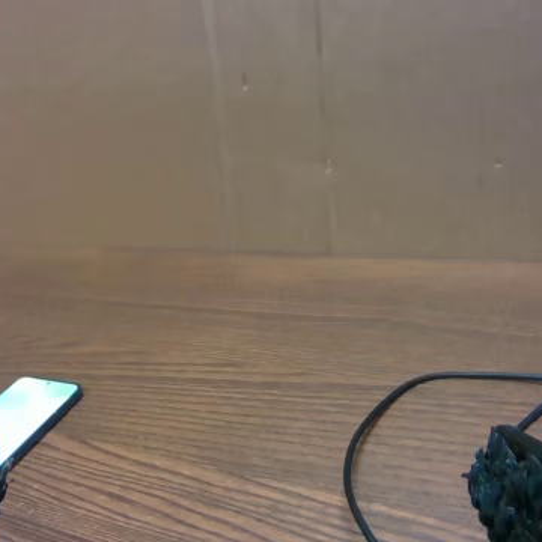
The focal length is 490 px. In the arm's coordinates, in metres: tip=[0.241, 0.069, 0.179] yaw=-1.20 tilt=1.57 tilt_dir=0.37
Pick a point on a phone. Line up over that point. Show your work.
Phone: at (23, 413)
Spot straight below the gripper: below the image
Error right in the image: about -0.214 m
Error up in the image: about 0.250 m
Image right, in the arm's axes = (cos(yaw), sin(yaw)) = (cos(-1.20), sin(-1.20)) = (0.362, -0.932)
Image up, in the arm's axes = (-sin(yaw), cos(yaw)) = (0.932, 0.362)
Move = error right * image right + error up * image up = -0.214 * (0.362, -0.932) + 0.250 * (0.932, 0.362) = (0.156, 0.290) m
Goal = tip + move = (0.241, 0.069) + (0.156, 0.290) = (0.397, 0.359) m
Length of the move = sqrt(0.156^2 + 0.290^2) = 0.329 m
Lined up before moving (within 0.02 m)? 0.329 >= 0.02, so no
